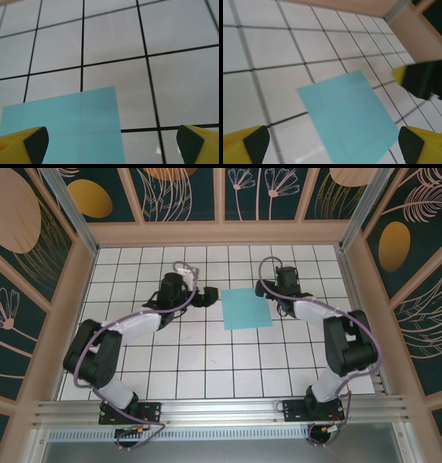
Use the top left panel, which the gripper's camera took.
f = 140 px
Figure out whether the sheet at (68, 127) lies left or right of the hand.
Left, as far as I can tell.
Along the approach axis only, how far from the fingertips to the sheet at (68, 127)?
Looks like 7.2 cm.
